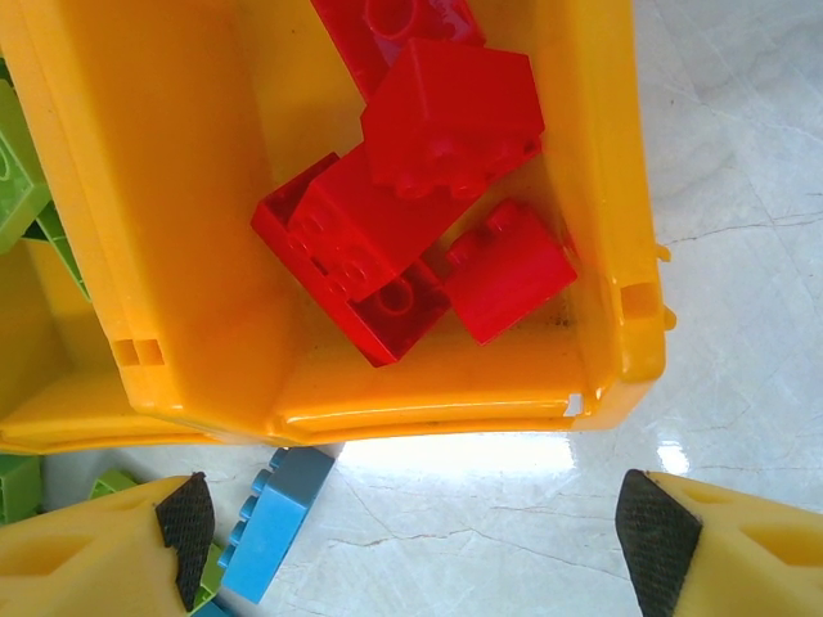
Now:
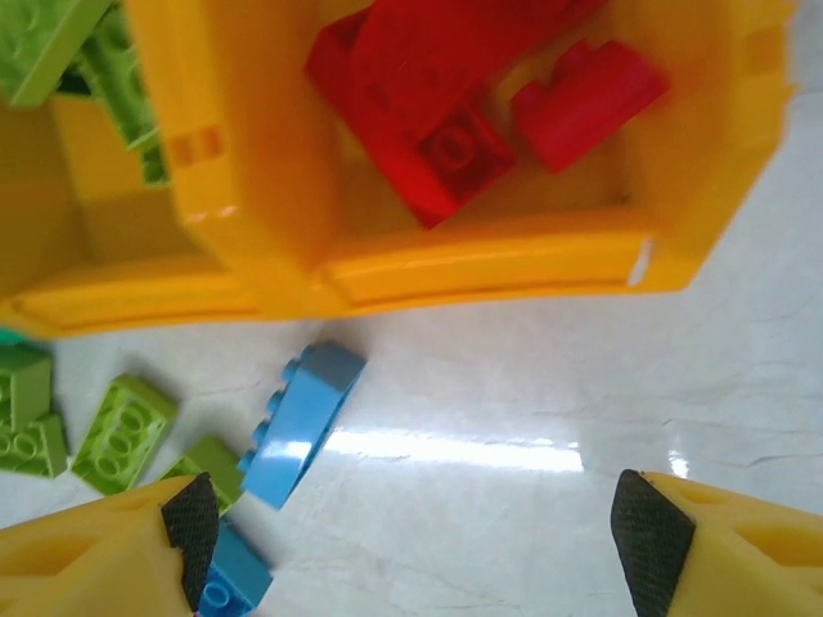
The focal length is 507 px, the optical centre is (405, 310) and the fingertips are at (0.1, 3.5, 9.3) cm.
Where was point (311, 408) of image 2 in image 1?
[282, 512]
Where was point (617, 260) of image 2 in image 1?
[549, 407]
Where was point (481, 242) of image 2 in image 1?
[419, 394]
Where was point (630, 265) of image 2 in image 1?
[563, 409]
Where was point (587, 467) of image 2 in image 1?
[545, 554]
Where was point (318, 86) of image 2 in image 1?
[263, 239]
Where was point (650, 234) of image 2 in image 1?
[575, 392]
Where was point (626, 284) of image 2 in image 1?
[562, 421]
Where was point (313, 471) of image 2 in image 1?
[292, 553]
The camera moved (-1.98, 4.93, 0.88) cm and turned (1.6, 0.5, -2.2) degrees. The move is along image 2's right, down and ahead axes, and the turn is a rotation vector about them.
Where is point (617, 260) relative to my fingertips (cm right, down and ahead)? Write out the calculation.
Same point in image 1: (549, 407)
Lens distortion: small
Without the rotation = (549, 407) rotated by (-1.6, -0.5, 2.2) degrees = (541, 427)
Shift in y = 427 - 260 = 167 px
Pixels from centre = 427 - 310 = 117 px
Depth = (focal length · move down - pixels from centre · move ahead) / shift = (507 · 4.93 - 117 · 0.88) / 167 = (2499.51 - 102.96) / 167 = 2396.55 / 167 = 14.4 cm
Right of the camera = (x - centre x) · depth / focal length = (617 - 405) · 14.4 / 507 = 6.0 cm
Down from the camera = (y - centre y) · depth / focal length = (260 - 310) · 14.4 / 507 = -1.4 cm
Offset = (right, down, depth) - fingertips = (6.0, -1.4, 14.4) - (0.1, 3.5, 9.3) = (5.9, -4.9, 5.1) cm
Between the fingers? no
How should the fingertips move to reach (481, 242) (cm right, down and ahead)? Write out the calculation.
Same point in image 1: (419, 394)
Lens distortion: small
Without the rotation = (419, 394) rotated by (-1.6, -0.5, 2.2) degrees = (411, 409)
Shift in y = 409 - 242 = 167 px
Pixels from centre = 409 - 310 = 99 px
Depth = (focal length · move down - pixels from centre · move ahead) / shift = (507 · 4.93 - 99 · 0.88) / 167 = (2499.51 - 87.12) / 167 = 2412.39 / 167 = 14.4 cm
Right of the camera = (x - centre x) · depth / focal length = (481 - 405) · 14.4 / 507 = 2.2 cm
Down from the camera = (y - centre y) · depth / focal length = (242 - 310) · 14.4 / 507 = -1.9 cm
Offset = (right, down, depth) - fingertips = (2.2, -1.9, 14.4) - (0.1, 3.5, 9.3) = (2.1, -5.4, 5.1) cm
Between the fingers? no
